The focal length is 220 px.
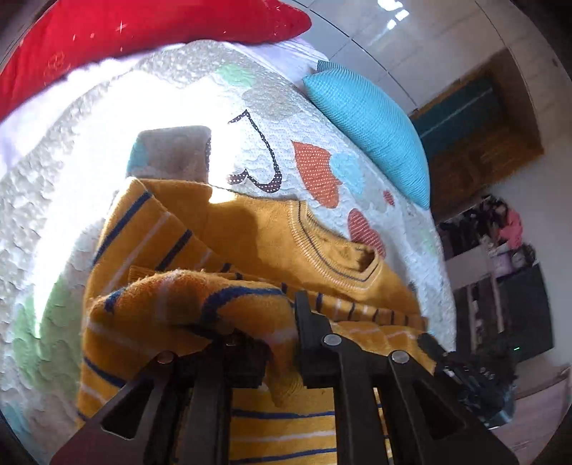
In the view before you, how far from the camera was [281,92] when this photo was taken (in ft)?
1.102

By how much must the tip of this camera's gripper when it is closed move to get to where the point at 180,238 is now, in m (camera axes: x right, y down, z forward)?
(-0.074, -0.035, 0.014)

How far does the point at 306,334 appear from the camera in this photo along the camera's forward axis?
84 millimetres

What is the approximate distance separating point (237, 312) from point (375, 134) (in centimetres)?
45.1

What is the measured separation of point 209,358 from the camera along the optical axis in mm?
66

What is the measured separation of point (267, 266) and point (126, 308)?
0.133 m

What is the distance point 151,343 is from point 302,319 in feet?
0.235

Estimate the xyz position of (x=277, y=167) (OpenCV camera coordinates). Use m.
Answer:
(-0.008, -0.093, 0.272)

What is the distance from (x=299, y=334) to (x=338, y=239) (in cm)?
18.5

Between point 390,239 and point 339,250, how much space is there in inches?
7.24

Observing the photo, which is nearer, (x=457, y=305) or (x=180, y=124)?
(x=180, y=124)

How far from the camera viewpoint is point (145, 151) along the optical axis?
0.165 metres

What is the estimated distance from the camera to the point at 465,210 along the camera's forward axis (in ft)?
5.867

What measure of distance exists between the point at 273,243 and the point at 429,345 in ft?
0.679

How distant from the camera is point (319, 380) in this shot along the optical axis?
6.4cm

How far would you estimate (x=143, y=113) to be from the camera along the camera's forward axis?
0.172 m

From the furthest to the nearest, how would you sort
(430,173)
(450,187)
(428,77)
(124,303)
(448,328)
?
(430,173) → (450,187) → (428,77) → (448,328) → (124,303)

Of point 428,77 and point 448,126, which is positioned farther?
point 448,126

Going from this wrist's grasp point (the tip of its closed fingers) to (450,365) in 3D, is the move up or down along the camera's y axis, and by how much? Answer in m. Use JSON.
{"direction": "down", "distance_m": 0.102}

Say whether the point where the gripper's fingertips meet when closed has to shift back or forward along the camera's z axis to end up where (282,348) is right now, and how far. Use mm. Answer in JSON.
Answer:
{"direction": "back", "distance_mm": 48}

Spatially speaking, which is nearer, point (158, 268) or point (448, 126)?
point (158, 268)

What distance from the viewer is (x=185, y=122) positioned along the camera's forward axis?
20.4cm

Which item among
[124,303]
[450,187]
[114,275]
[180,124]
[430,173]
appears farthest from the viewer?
[430,173]

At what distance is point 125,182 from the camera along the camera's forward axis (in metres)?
0.129

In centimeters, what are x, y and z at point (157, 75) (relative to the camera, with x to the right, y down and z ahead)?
(-16.9, -21.9, 19.5)

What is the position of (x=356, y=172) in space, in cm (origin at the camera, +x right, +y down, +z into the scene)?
(13.4, -12.4, 38.0)

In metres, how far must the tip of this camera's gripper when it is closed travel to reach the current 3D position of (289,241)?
0.091
